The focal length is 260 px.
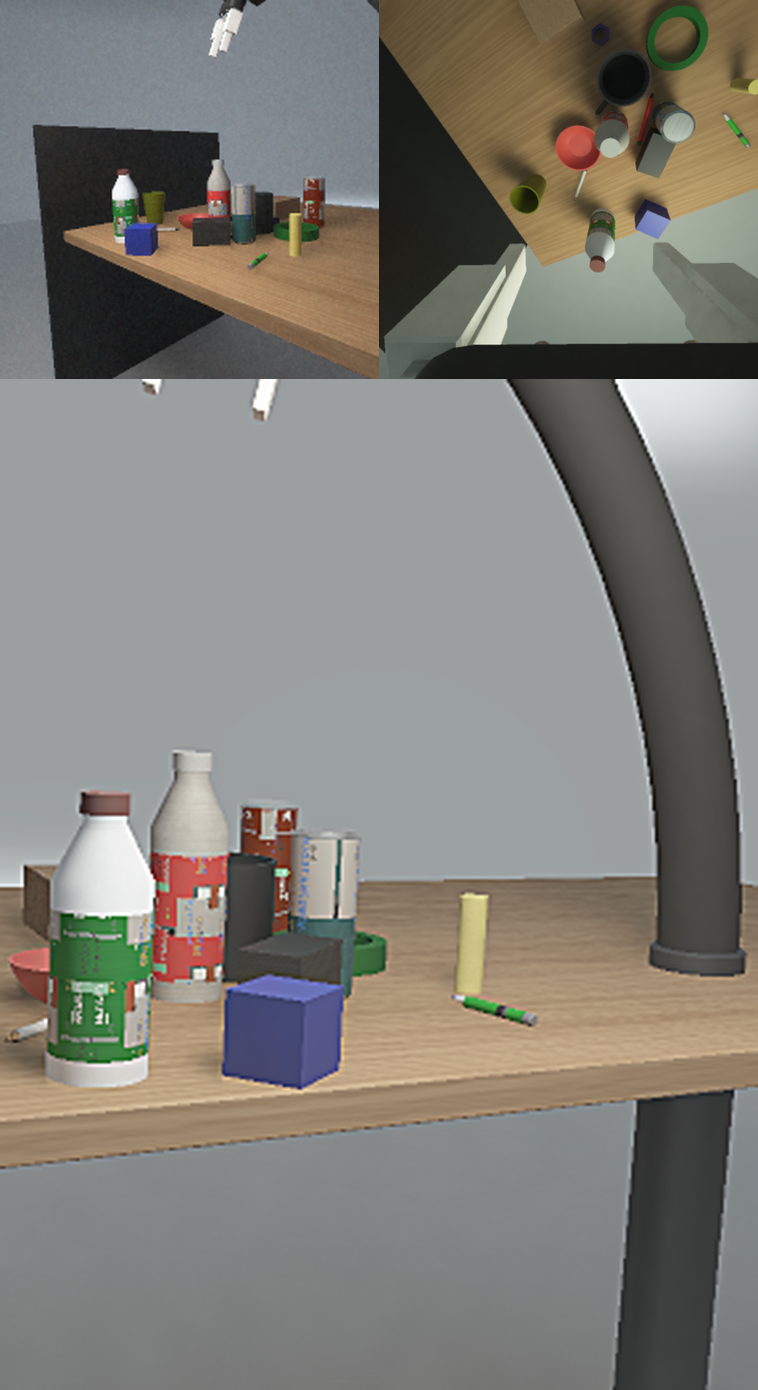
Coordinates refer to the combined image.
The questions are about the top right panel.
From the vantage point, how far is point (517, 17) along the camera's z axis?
50.5cm

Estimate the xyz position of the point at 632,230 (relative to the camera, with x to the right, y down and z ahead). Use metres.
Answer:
(0.161, 0.102, 0.656)

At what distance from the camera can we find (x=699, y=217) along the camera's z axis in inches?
50.79

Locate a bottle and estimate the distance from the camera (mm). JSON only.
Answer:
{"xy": [612, 132], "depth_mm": 407}

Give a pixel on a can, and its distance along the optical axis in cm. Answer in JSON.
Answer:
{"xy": [673, 122], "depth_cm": 40.8}

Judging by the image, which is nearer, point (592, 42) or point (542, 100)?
point (592, 42)

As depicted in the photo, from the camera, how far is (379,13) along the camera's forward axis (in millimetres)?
551

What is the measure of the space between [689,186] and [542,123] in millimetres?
360

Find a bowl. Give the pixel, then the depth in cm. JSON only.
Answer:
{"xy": [577, 148], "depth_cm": 59.0}

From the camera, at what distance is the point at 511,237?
0.93m

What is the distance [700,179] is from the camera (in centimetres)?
57.1

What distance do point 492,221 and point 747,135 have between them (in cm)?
74.1

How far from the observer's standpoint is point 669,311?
157.3 centimetres

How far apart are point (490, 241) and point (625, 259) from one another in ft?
2.92

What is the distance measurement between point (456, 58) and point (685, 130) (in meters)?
0.49

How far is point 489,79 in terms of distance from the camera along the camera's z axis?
56.5 centimetres

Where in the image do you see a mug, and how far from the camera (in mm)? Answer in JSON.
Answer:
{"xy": [623, 79], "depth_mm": 512}

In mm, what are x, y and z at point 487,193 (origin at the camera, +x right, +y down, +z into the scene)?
(-283, 13, 912)

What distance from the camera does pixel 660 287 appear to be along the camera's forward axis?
4.958 feet

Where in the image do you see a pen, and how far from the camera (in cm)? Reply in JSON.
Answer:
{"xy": [645, 119], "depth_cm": 53.2}

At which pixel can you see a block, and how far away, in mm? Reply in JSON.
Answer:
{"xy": [653, 154], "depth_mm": 512}
